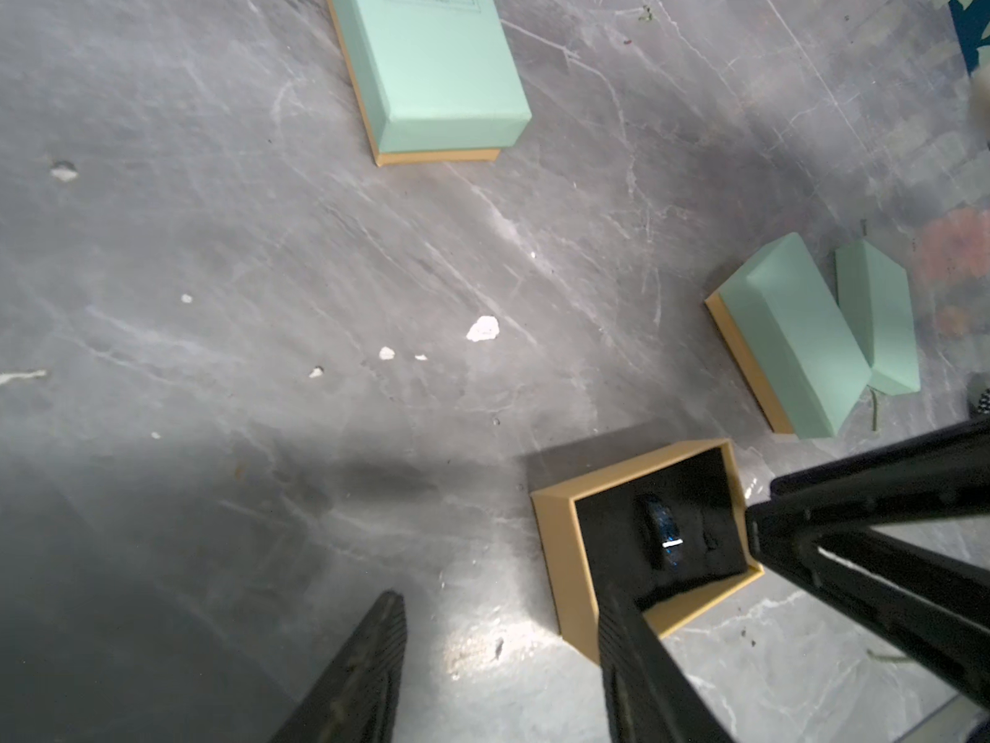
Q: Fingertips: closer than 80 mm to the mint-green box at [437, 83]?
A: no
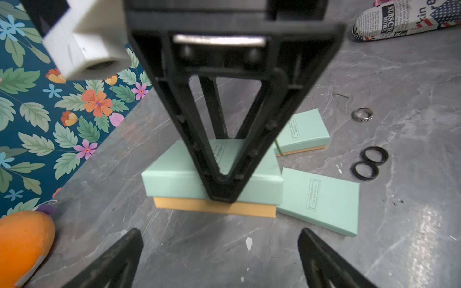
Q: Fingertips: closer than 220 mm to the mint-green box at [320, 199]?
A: yes
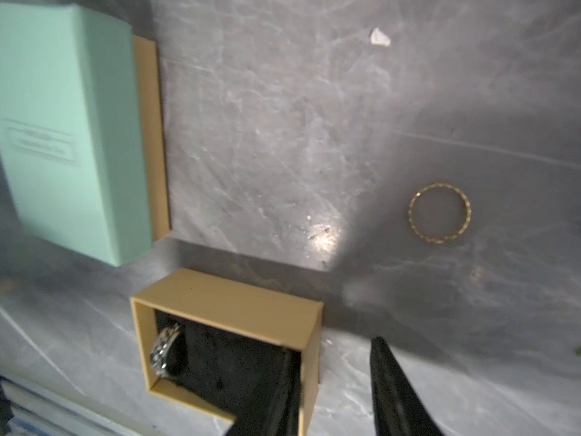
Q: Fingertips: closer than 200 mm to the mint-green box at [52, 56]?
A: yes
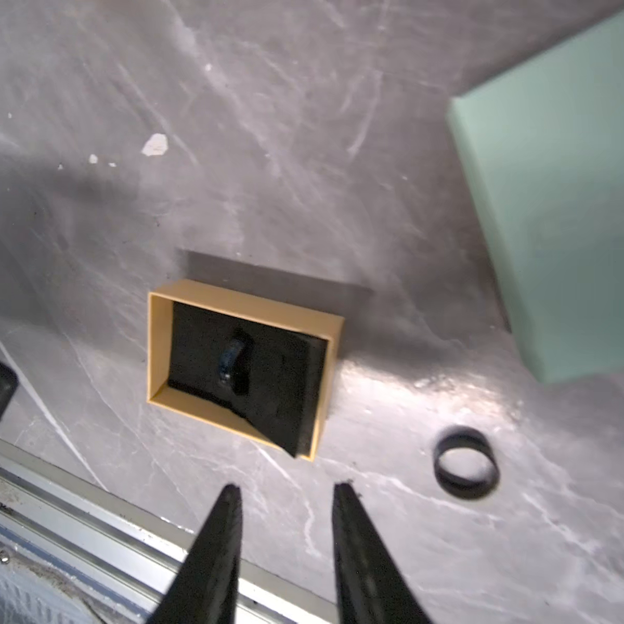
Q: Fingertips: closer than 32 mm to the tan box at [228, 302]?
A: no
